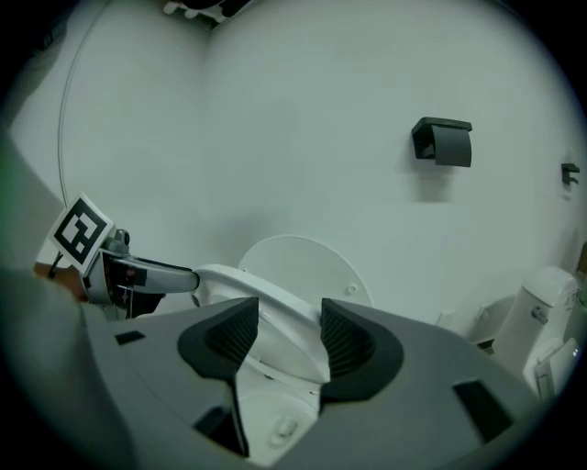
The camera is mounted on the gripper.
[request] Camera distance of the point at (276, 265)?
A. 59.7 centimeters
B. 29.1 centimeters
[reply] B
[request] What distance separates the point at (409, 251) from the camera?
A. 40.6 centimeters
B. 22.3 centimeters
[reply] A
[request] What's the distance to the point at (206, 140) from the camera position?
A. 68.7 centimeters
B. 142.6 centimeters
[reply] A
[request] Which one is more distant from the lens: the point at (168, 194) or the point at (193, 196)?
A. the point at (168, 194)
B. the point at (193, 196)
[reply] B
